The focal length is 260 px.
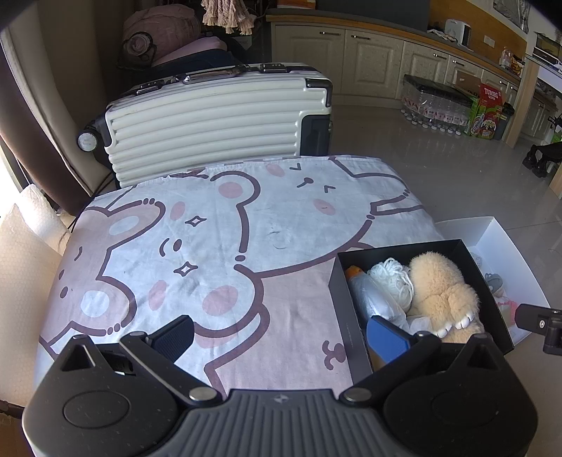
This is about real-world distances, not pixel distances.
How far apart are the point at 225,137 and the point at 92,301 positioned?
0.39 meters

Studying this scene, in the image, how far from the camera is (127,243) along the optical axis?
0.40 meters

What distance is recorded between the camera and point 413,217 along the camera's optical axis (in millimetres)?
433

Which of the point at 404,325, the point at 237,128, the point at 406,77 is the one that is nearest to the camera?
the point at 404,325

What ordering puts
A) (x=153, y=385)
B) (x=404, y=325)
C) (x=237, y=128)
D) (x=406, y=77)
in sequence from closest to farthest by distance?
(x=153, y=385) → (x=404, y=325) → (x=237, y=128) → (x=406, y=77)

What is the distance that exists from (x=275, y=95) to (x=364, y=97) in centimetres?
107.6

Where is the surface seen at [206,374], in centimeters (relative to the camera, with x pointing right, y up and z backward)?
(-8.6, -13.5, -27.5)

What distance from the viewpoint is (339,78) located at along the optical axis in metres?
1.12

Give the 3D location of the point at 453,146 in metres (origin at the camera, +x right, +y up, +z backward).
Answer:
(0.878, 0.569, -1.040)

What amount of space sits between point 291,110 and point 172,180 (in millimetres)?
276

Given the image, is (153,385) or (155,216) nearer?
(153,385)

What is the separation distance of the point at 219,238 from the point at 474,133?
163.6 cm

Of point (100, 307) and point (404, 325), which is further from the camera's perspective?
point (100, 307)

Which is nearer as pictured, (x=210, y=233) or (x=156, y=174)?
(x=210, y=233)

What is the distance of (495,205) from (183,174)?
3.494ft

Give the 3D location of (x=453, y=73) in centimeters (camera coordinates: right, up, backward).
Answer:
(106.3, 113.3, -105.6)

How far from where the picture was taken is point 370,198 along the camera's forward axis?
0.46 meters

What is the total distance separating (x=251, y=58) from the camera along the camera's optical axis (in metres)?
0.93

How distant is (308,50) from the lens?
97.9 centimetres

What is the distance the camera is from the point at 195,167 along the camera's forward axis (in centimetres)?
51.8

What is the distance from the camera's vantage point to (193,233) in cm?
41.0

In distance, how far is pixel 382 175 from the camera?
0.51 m

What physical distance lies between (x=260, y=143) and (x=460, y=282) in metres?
0.45
